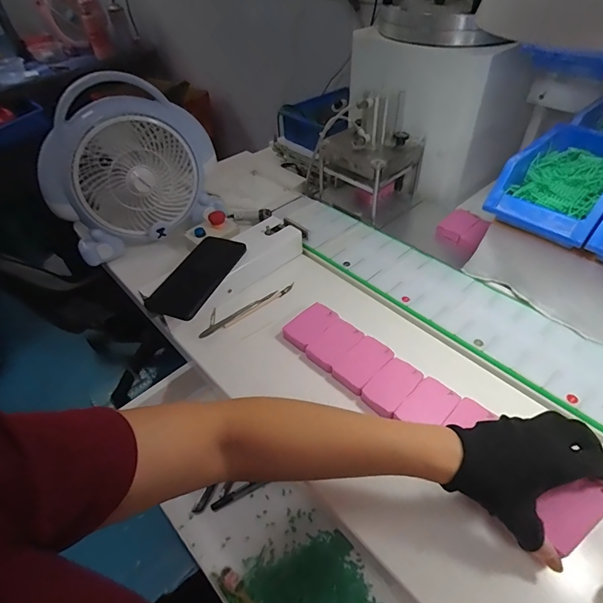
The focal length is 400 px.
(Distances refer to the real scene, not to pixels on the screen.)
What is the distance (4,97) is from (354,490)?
6.200ft

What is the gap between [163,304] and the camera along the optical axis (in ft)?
1.738

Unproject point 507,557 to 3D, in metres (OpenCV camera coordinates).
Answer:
(0.185, 0.231, 0.355)

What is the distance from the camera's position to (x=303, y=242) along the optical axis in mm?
667

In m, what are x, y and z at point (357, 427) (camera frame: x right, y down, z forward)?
(0.049, 0.109, 0.343)

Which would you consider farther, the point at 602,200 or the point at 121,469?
the point at 602,200

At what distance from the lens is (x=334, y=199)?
0.832m

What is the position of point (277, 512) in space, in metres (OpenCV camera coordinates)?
(-0.031, 0.267, 0.502)

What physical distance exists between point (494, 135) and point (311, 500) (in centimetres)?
68.3

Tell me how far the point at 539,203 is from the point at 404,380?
10.91 inches

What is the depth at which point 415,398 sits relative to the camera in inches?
17.81

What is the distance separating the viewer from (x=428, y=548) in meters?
0.374

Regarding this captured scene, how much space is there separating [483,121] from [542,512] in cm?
60.8

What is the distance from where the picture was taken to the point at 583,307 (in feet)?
1.647

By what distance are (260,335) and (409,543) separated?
302 millimetres

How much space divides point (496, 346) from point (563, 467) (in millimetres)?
197

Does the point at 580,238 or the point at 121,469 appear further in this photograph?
the point at 580,238

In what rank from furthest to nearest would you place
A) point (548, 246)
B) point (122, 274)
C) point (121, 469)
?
point (122, 274), point (548, 246), point (121, 469)

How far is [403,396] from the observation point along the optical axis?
1.496 ft

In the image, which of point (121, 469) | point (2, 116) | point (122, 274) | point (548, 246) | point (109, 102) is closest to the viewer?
point (121, 469)

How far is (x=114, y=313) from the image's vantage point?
3.299 ft

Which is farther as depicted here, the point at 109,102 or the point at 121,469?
the point at 109,102

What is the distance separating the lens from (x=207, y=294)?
53.6 centimetres
